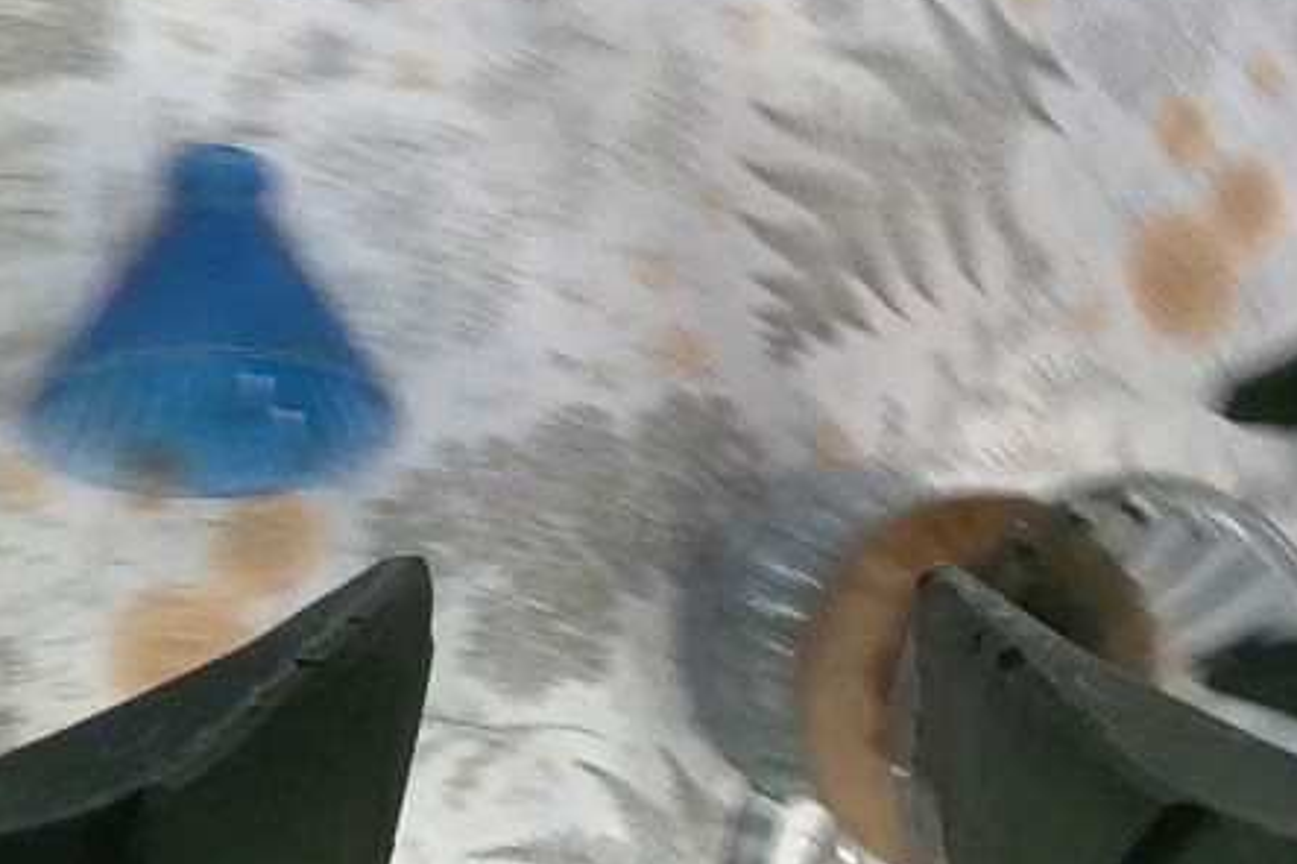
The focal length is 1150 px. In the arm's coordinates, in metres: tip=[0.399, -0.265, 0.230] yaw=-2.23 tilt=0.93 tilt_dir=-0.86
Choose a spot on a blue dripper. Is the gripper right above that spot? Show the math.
Blue dripper: at (144, 408)
Where the gripper would land: (490, 519)
Gap right in the image ≈ -0.100 m
Gap up in the image ≈ 0.031 m
Image right, in the arm's axes = (cos(yaw), sin(yaw)) = (cos(-2.23), sin(-2.23)) = (-0.612, -0.790)
Image up, in the arm's axes = (-sin(yaw), cos(yaw)) = (0.790, -0.612)
Move = gap right × image right + gap up × image up = -0.100 × (-0.612, -0.790) + 0.031 × (0.790, -0.612) = (0.086, 0.060) m
Target = tip + move = (0.399, -0.265) + (0.086, 0.060) = (0.485, -0.205) m
Length of the move = √(0.086² + 0.060²) = 0.105 m
Lined up (within 0.02 m)? 0.105 ≥ 0.02, so no
